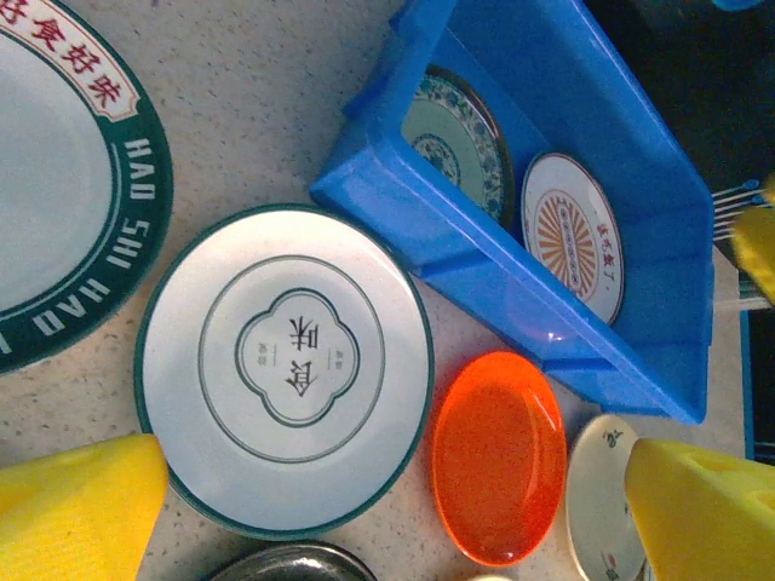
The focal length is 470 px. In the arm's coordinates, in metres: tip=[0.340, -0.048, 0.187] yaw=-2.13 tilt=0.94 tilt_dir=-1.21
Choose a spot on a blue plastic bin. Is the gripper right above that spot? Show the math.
Blue plastic bin: pixel (484, 242)
Spot straight below the gripper: (171, 423)
Gap right in the picture ≈ 0.127 m
Gap up in the picture ≈ 0.093 m
Picture right, in the arm's axes = (cos(yaw), sin(yaw)) = (cos(-2.13), sin(-2.13)) = (-0.531, -0.848)
Picture up, in the arm's axes = (-sin(yaw), cos(yaw)) = (0.848, -0.531)
Move = gap right × picture right + gap up × picture up = 0.127 × (-0.531, -0.848) + 0.093 × (0.848, -0.531) = (0.011, -0.157) m
Goal = tip + move = (0.340, -0.048) + (0.011, -0.157) = (0.351, -0.205) m
Length of the move = √(0.011² + (-0.157)²) = 0.157 m
Lined up (within 0.02 m)? 0.157 ≥ 0.02, so no
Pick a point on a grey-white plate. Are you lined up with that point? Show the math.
Grey-white plate: pixel (285, 363)
Spot straight below the gripper: (171, 423)
Gap right in the picture ≈ 0.059 m
Gap up in the picture ≈ 0.031 m
Picture right, in the arm's axes = (cos(yaw), sin(yaw)) = (cos(-2.13), sin(-2.13)) = (-0.531, -0.848)
Picture up, in the arm's axes = (-sin(yaw), cos(yaw)) = (0.848, -0.531)
Move = gap right × picture right + gap up × picture up = 0.059 × (-0.531, -0.848) + 0.031 × (0.848, -0.531) = (-0.005, -0.066) m
Goal = tip + move = (0.340, -0.048) + (-0.005, -0.066) = (0.335, -0.114) m
Length of the move = √((-0.005)² + (-0.066)²) = 0.066 m
Lined up (within 0.02 m)? 0.066 ≥ 0.02, so no
